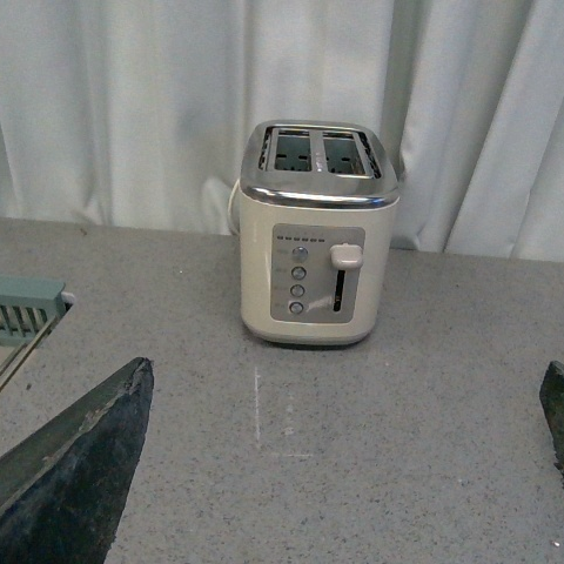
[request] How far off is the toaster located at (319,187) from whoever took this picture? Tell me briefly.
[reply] In camera coordinates, the toaster located at (319,187) has a depth of 16.4 in.
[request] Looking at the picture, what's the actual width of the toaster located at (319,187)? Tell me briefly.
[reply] The breadth of the toaster located at (319,187) is about 5.6 in.
